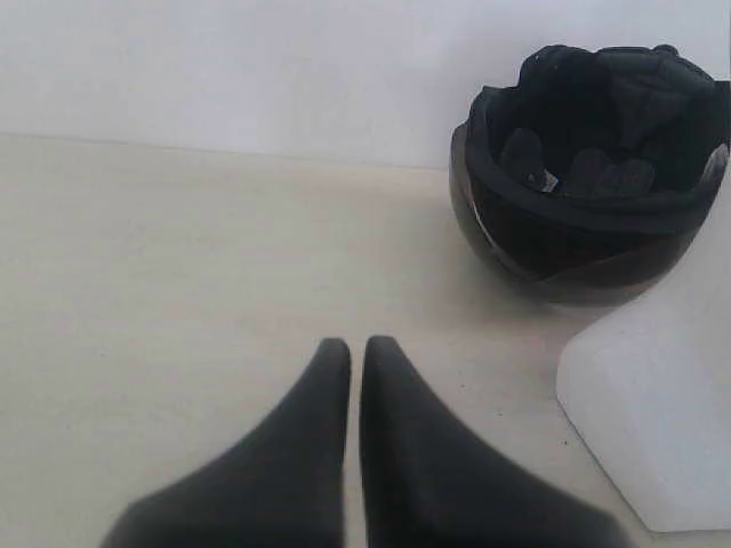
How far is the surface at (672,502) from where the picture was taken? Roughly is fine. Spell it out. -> twenty-seven centimetres
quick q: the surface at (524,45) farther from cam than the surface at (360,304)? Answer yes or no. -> yes
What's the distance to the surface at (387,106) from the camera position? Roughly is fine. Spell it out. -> sixty-one centimetres
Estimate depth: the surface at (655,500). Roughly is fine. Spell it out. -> twenty-eight centimetres
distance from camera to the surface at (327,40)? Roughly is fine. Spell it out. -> fifty-seven centimetres
